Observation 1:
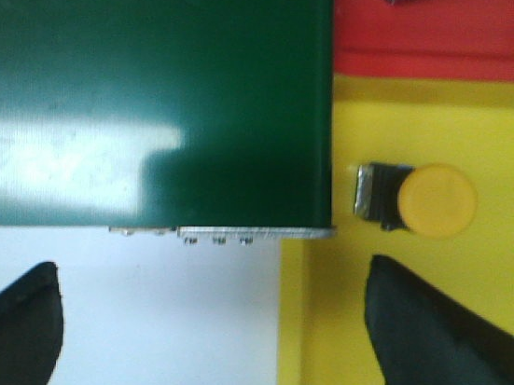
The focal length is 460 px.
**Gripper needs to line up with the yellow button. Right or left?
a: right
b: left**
a

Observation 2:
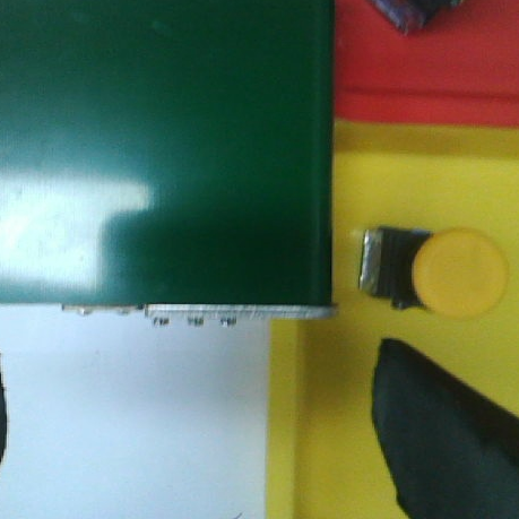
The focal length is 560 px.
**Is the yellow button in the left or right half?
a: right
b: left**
a

